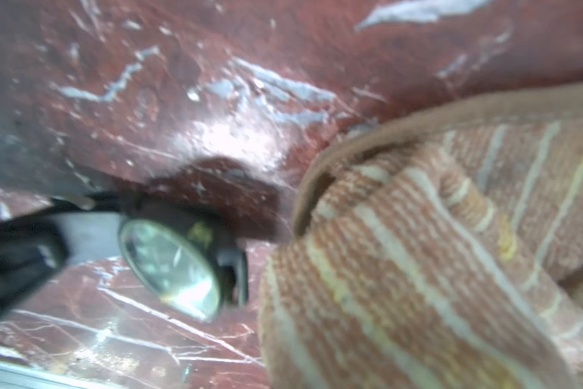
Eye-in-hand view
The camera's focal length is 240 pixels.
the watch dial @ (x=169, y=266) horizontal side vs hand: left
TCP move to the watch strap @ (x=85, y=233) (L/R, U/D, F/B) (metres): 0.081 left, 0.034 up, 0.002 forward
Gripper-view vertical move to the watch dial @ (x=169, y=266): up
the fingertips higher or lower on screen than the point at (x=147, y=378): higher
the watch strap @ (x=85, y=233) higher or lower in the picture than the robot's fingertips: higher
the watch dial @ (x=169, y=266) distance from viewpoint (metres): 0.082
